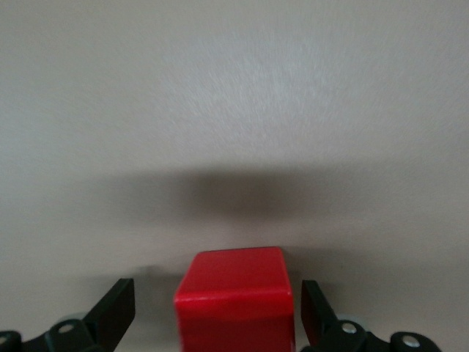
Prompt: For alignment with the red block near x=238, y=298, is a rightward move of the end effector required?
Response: yes

